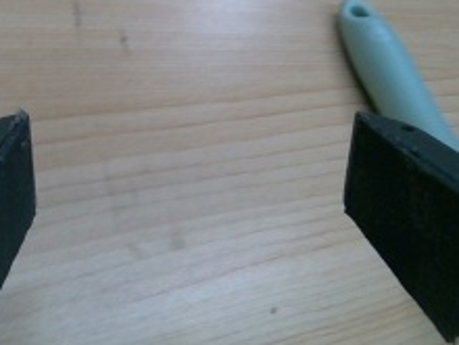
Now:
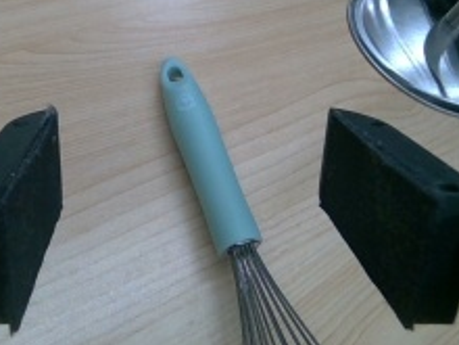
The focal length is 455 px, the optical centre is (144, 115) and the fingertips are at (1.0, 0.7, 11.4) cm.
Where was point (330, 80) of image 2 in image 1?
out of view
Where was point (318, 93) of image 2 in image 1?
out of view
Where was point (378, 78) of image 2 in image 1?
out of view
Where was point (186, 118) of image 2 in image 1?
[381, 48]
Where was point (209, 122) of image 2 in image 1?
[404, 56]
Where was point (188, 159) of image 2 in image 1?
[381, 89]
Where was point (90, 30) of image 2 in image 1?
out of view
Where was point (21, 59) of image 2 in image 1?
out of view
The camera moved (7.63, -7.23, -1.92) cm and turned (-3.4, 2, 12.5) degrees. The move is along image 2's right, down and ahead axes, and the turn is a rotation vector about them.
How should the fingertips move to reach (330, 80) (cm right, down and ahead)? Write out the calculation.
In image 1: out of view, so can't triangulate
Depth ≈ 30.6 cm
Right of the camera = (x - centre x) * depth / focal length = (330 - 144) * 30.6 / 455 = 12.5 cm
Down from the camera = (y - centre y) * depth / focal length = (80 - 115) * 30.6 / 455 = -2.4 cm
From the fingertips = (right, down, depth) - fingertips = (12.5, -2.4, 30.6) - (1.0, 0.7, 11.4) = (11.5, -3.1, 19.2) cm
Between the fingers? no
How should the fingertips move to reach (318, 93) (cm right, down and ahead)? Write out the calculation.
In image 1: out of view, so can't triangulate
Depth ≈ 29.8 cm
Right of the camera = (x - centre x) * depth / focal length = (318 - 144) * 29.8 / 455 = 11.4 cm
Down from the camera = (y - centre y) * depth / focal length = (93 - 115) * 29.8 / 455 = -1.4 cm
From the fingertips = (right, down, depth) - fingertips = (11.4, -1.4, 29.8) - (1.0, 0.7, 11.4) = (10.4, -2.1, 18.4) cm
Between the fingers? no
